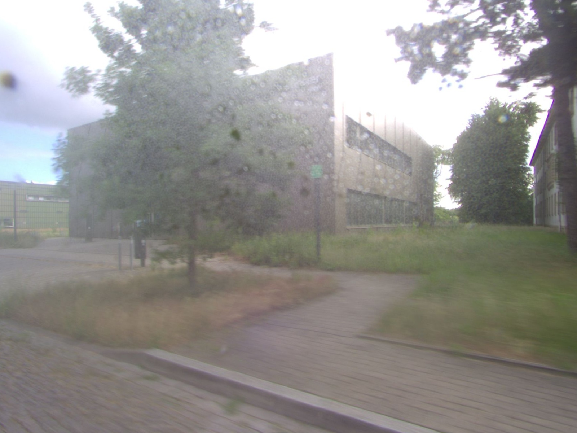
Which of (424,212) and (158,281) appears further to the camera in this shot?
(424,212)

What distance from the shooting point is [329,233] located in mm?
17341

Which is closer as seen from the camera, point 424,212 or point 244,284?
point 244,284

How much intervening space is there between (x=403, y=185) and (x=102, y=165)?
1112 inches

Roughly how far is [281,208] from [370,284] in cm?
274

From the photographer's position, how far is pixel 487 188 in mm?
45133

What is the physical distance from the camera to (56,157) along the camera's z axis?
5765 mm

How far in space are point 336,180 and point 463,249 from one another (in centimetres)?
770

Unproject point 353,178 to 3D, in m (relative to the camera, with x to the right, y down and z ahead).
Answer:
(3.81, -2.16, 21.18)

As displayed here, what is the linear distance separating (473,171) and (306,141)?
45.2 metres

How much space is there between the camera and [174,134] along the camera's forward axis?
18.8ft

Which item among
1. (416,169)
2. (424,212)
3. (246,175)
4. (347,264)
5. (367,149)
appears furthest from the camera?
(424,212)

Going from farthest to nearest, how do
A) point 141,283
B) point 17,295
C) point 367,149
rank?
1. point 367,149
2. point 141,283
3. point 17,295

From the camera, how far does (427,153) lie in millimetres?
40929

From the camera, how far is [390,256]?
1208 centimetres

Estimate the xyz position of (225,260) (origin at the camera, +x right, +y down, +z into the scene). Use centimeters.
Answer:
(-242, 163, 1342)

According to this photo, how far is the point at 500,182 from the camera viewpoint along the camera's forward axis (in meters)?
42.3

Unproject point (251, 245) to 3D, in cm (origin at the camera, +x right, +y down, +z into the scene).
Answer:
(-147, 112, 1399)

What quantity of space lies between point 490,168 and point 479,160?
8.25 ft

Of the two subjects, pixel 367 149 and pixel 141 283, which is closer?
pixel 141 283

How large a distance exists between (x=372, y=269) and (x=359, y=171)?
41.7 ft

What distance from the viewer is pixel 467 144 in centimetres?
4588

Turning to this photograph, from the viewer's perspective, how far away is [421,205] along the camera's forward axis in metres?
39.0
